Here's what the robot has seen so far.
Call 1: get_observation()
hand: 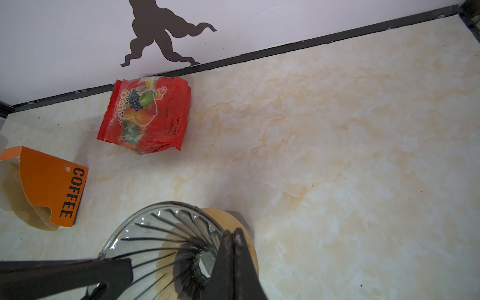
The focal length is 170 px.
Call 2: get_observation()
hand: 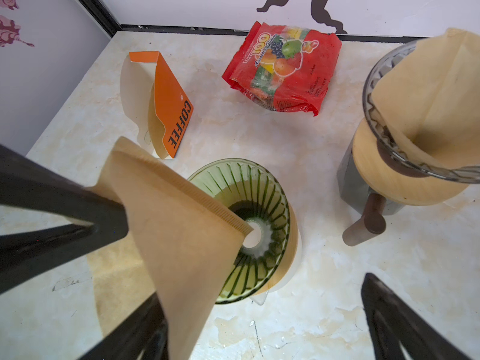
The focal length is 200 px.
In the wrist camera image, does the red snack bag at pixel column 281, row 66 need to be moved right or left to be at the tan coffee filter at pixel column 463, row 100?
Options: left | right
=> right
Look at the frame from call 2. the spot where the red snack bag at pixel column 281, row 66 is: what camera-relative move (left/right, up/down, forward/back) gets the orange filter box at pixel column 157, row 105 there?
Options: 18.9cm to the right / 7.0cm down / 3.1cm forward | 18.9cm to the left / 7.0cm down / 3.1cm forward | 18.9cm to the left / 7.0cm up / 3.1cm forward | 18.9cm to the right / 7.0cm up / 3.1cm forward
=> 18.9cm to the right / 7.0cm up / 3.1cm forward
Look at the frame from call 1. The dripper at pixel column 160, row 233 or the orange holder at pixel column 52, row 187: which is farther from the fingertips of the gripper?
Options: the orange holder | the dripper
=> the orange holder
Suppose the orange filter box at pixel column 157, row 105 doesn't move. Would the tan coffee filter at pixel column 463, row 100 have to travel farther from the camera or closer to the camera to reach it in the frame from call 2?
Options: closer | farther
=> farther
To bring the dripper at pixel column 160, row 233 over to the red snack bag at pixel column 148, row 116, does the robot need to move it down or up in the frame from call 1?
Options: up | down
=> up
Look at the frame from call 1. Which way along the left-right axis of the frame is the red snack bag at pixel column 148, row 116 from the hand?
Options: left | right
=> left
